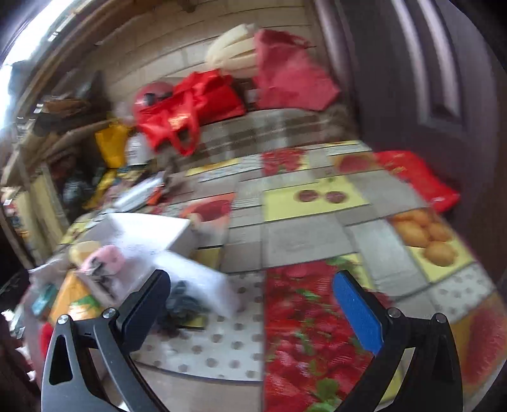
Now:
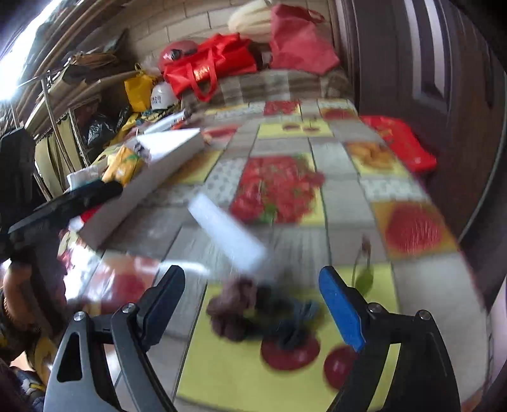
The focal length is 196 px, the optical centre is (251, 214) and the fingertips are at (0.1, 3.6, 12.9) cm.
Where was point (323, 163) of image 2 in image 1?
[379, 268]
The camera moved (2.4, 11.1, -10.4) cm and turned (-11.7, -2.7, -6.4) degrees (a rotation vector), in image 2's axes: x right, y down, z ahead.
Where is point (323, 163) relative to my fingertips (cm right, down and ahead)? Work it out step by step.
Same point in image 1: (379, 268)
Lens distortion: too large to triangulate
Estimated depth: about 26.6 cm
Right of the camera: about 10.5 cm
Down from the camera: about -7.5 cm
From the fingertips = (right, down, depth) - fingertips = (10.5, -7.5, 26.6) - (0.1, 3.6, 12.9) = (10.4, -11.1, 13.7) cm
If I closed now, would that point be between the fingertips? no
